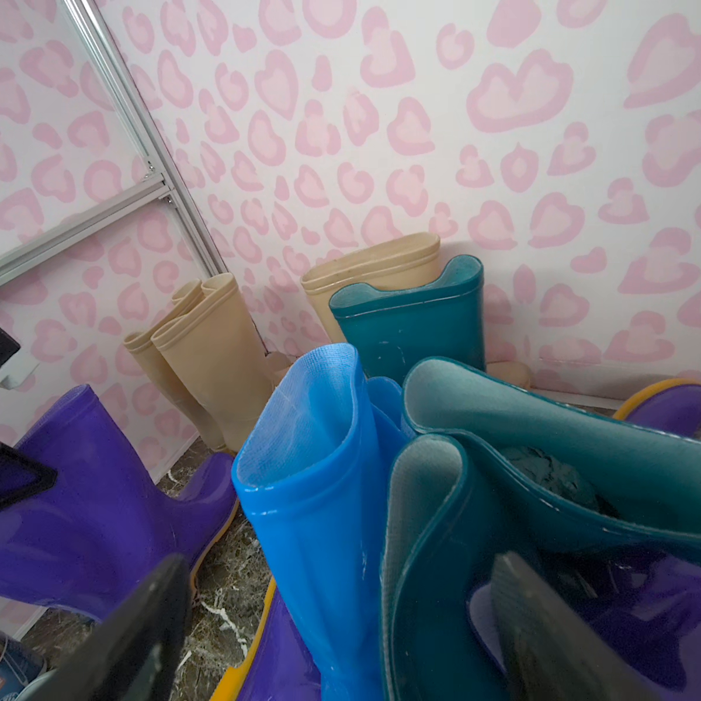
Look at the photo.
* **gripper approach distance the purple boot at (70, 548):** 20.0 cm
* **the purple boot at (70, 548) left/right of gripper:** left
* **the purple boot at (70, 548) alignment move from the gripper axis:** left by 26.5 cm, then down by 24.7 cm
